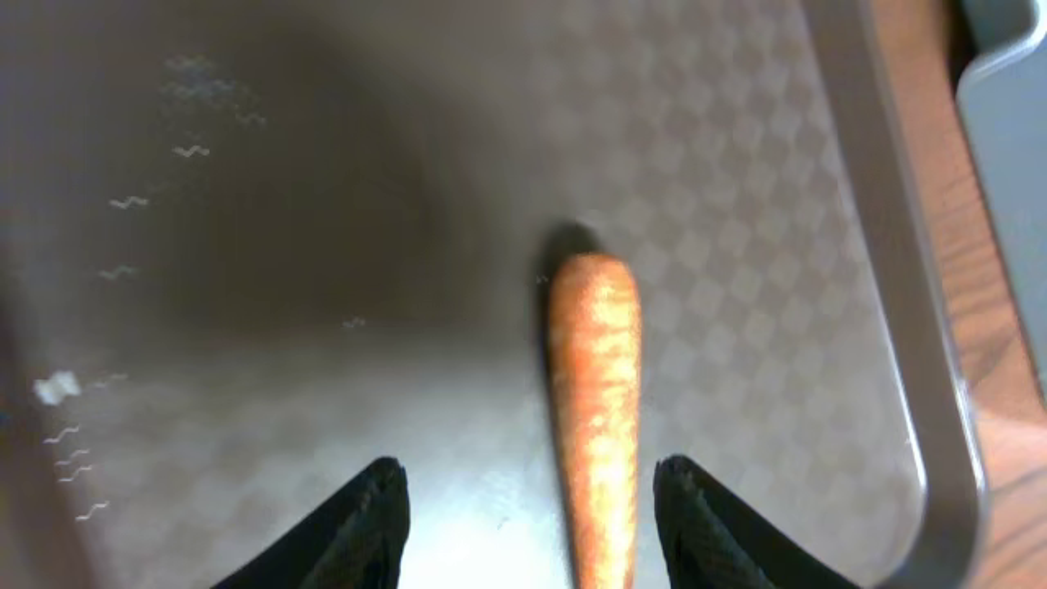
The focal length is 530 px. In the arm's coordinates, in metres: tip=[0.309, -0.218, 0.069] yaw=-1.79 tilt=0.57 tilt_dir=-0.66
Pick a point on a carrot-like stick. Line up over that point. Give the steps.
Carrot-like stick: pixel (594, 300)
Where the gripper would land: (461, 413)
Error right in the picture ≈ 0.034 m
Error up in the picture ≈ 0.035 m
Picture right, in the arm's axes = (cos(yaw), sin(yaw)) = (cos(-1.79), sin(-1.79)) = (-0.217, -0.976)
Picture up, in the arm's axes = (-sin(yaw), cos(yaw)) = (0.976, -0.217)
Move = error right × picture right + error up × picture up = 0.034 × (-0.217, -0.976) + 0.035 × (0.976, -0.217) = (0.027, -0.041) m
Goal = tip + move = (0.309, -0.218) + (0.027, -0.041) = (0.336, -0.259) m
Length of the move = √(0.027² + (-0.041)²) = 0.049 m
Already lined up (within 0.02 m)? 0.049 ≥ 0.02, so no
